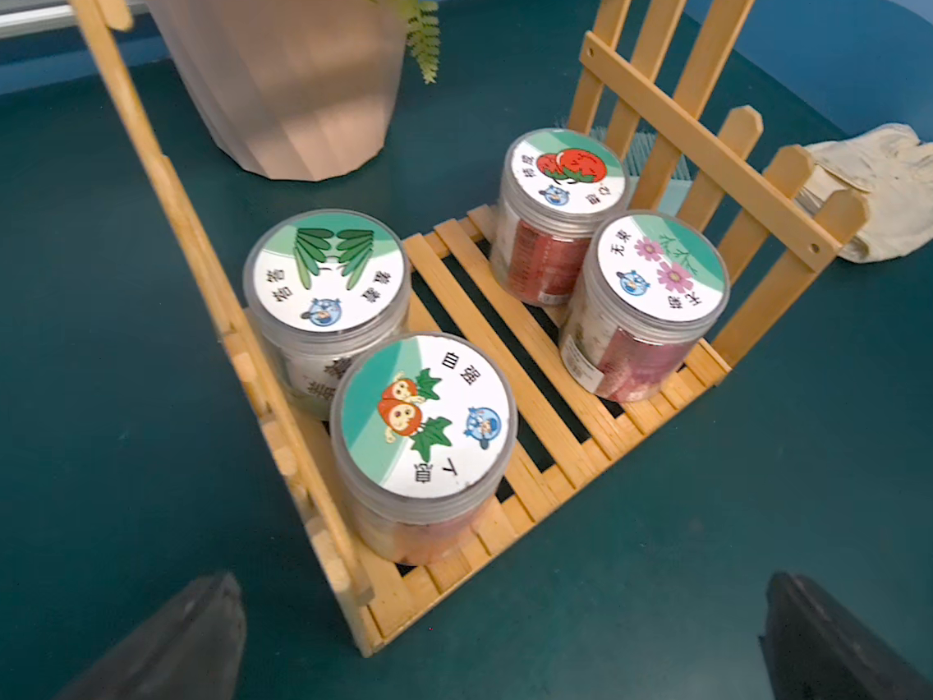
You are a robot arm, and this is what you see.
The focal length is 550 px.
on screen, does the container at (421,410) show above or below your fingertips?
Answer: The container at (421,410) appears above the fingertips in the image.
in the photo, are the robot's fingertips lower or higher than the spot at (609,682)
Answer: The robot's fingertips are higher in the photo.
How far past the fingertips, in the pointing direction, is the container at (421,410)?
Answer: Approximately 0.130 m.
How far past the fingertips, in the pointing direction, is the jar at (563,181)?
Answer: Approximately 0.265 m.
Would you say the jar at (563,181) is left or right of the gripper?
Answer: Right for the jar at (563,181).
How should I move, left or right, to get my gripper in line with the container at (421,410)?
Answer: left
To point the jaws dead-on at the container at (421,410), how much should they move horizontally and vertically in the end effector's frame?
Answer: The gripper should go 0.035 m left and 0.072 m down.
